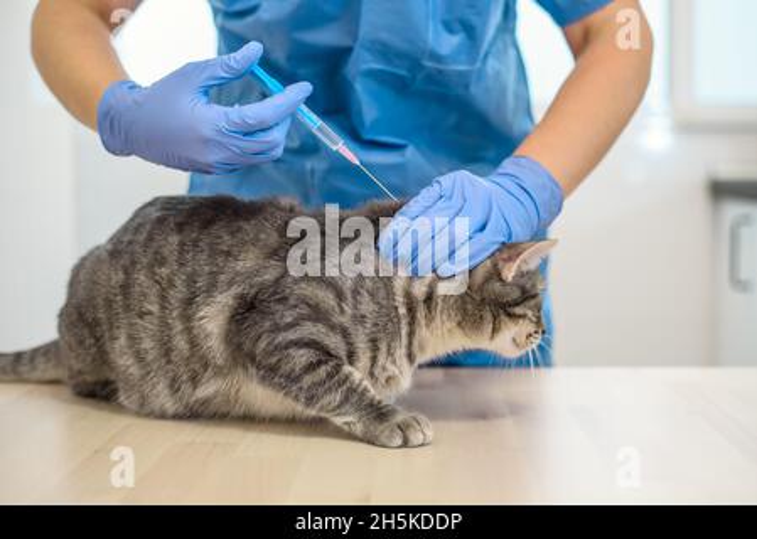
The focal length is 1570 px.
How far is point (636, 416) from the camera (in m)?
1.303
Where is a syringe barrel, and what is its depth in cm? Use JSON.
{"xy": [319, 127], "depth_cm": 133.6}
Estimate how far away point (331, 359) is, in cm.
126.3
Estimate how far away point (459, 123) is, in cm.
153.6
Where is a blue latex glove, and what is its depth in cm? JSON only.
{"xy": [196, 118], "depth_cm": 127.5}
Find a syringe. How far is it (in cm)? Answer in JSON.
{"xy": [319, 128], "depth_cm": 133.8}
